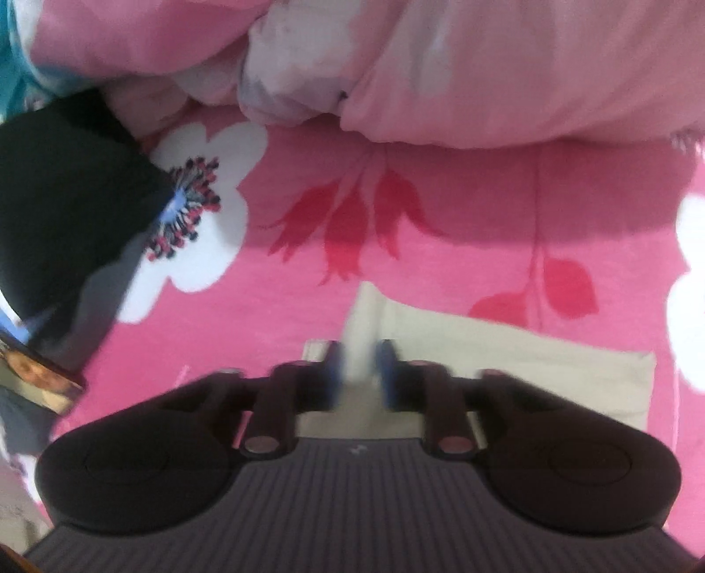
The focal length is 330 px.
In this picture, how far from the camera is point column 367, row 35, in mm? It's roughly 130mm from the lens.
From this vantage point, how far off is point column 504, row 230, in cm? It's 23.3cm away.
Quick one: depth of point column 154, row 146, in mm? Looks like 361mm.
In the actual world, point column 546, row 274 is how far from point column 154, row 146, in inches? About 18.6in, straight-line.
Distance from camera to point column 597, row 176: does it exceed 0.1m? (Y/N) Y
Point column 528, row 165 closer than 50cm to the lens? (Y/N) Y
